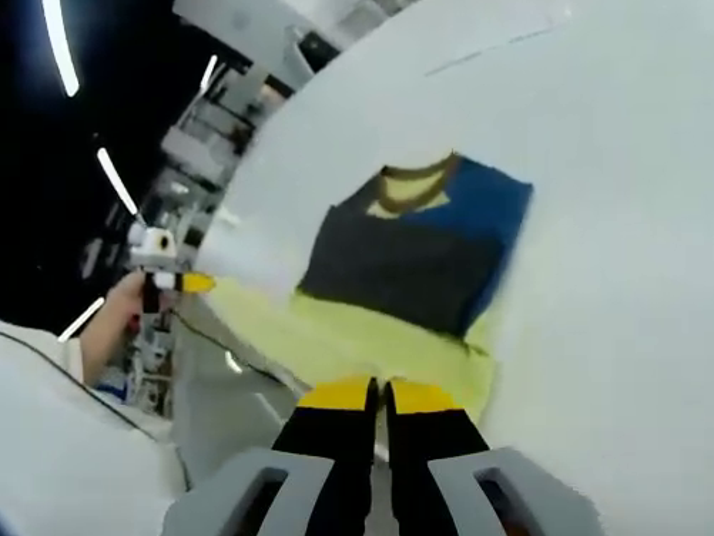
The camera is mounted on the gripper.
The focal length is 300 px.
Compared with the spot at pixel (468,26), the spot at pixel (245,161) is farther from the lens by 1266mm.
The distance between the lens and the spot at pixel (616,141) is 174mm.
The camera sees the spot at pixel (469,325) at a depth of 229mm.
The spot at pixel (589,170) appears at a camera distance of 193mm.
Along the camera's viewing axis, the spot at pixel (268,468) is 59mm out.
